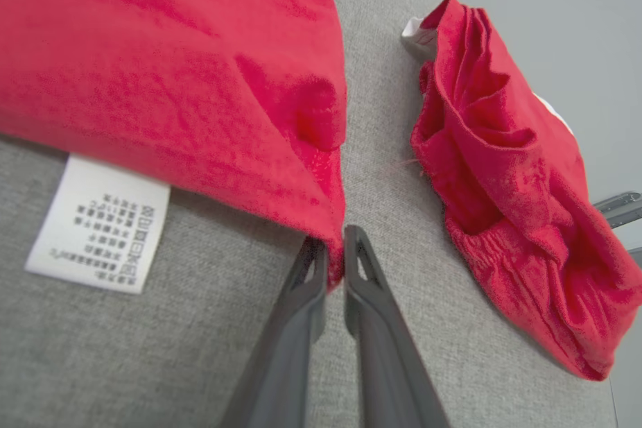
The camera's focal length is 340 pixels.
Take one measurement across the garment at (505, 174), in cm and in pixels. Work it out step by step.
Real size ≈ 19.7 cm
Opposite edges: (425, 18), (608, 373)
Size in pixels = √((608 - 425)² + (373 - 18)²) = 399 px
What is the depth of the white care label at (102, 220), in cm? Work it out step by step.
Real size ≈ 2.9 cm
Opposite edges: (82, 283), (120, 168)
Size in pixels = √((120 - 82)² + (283 - 168)²) = 121 px
Depth = focal length · real size / size in pixels = 340 · 2.9 / 121 = 8.1 cm
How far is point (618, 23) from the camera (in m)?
0.504
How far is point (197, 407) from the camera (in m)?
0.078
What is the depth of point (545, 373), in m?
0.162
